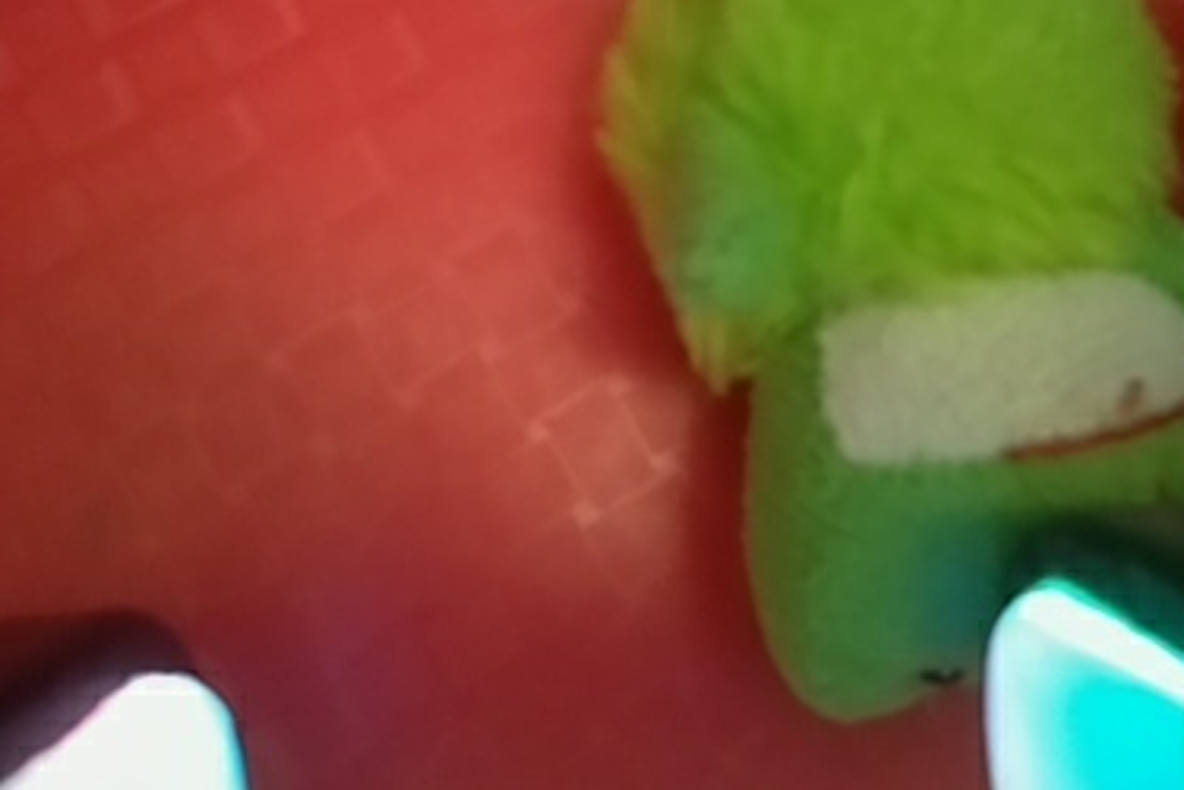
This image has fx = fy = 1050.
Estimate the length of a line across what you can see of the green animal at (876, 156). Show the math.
Physical span ≈ 4.0 cm
Opposite edges: (645, 233), (1167, 60)
Span in the image = √((1167 - 645)² + (233 - 60)²) = 550 px
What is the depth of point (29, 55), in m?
0.090
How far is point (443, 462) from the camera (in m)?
0.089
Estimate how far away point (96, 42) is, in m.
0.091
